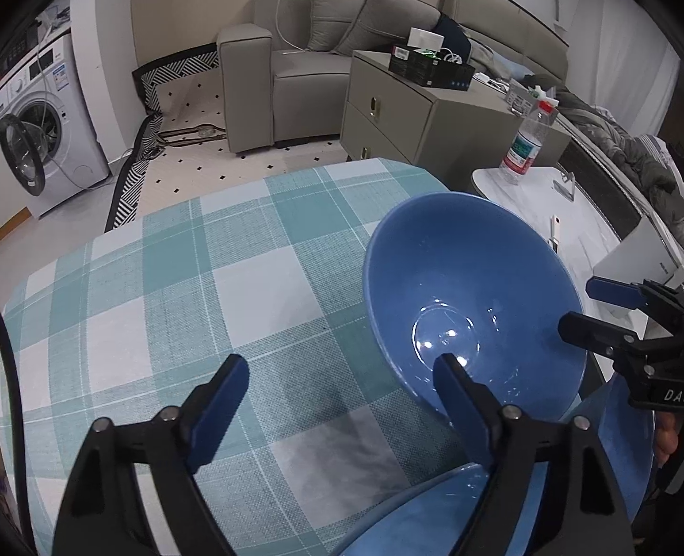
Which is nearest the camera out of the point at [243, 166] and the checked tabletop at pixel [176, 272]? Return JSON. Answer: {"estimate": "checked tabletop at pixel [176, 272]"}
At what distance from the camera does the point at [462, 156] appear, in inches? Return JSON. Answer: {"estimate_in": 22.7}
Looking at this photo, is the point at [243, 347] or the point at [394, 166] farther from where the picture was taken? Return JSON. Answer: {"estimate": "point at [394, 166]"}
Camera distance of the big blue bowl at pixel [472, 298], in inches? Return JSON. Answer: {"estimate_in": 8.1}
5in — is the point at [189, 319] closer than that to the camera? Return JSON. Answer: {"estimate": false}
Give me the depth of the point at [355, 352]. In inches, please. Return JSON. Answer: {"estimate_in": 7.9}
the camera and the point at [410, 281] less than 10in apart? Return JSON. Answer: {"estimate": true}
What's the length of the vector from the checked tabletop at pixel [176, 272] to the big blue bowl at pixel [472, 298], in inches? Return JSON. Answer: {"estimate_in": 10.3}
